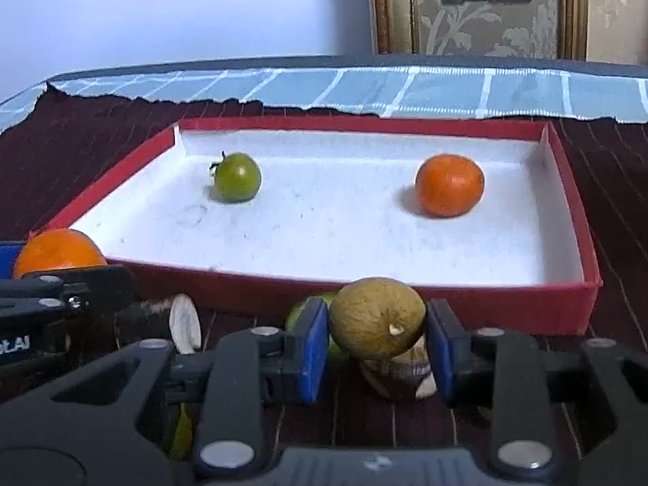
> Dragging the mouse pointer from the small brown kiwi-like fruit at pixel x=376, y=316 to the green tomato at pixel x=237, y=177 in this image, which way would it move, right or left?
left
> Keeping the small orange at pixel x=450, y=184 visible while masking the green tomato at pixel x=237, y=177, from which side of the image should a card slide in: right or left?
left
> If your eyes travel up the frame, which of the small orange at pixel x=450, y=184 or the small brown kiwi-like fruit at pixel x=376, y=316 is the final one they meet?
the small orange
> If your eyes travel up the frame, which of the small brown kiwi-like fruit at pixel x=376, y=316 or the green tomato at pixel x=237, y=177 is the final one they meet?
the green tomato
